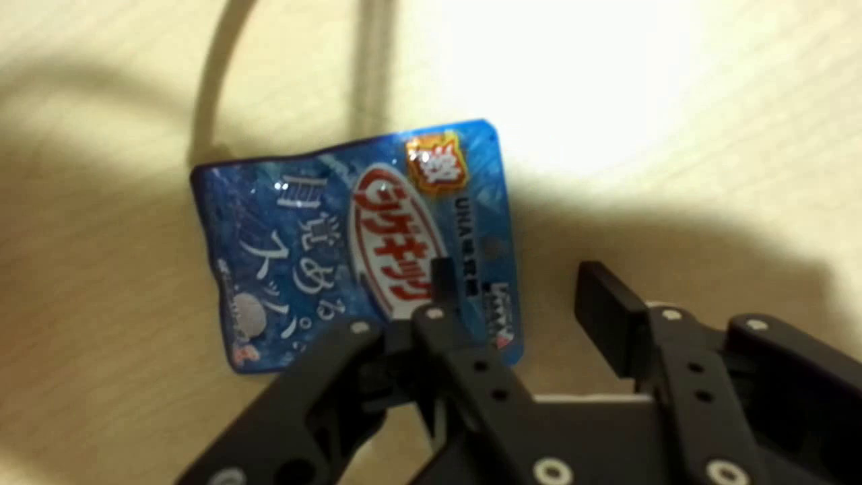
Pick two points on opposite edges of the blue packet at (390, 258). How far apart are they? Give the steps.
True size: about 11.5 cm
Edges: (218, 287), (512, 239)
Size in the image = sqrt((512 - 218)^2 + (287 - 239)^2) = 298 px
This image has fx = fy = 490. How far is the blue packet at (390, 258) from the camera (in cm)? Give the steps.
Depth = focal length * true size / size in the image = 490 * 11.5 / 298 = 18.9 cm
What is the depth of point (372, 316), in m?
0.183
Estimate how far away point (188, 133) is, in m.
0.196
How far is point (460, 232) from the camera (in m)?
0.176
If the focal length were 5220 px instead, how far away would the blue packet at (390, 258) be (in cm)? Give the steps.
Depth = focal length * true size / size in the image = 5220 * 11.5 / 298 = 201.4 cm
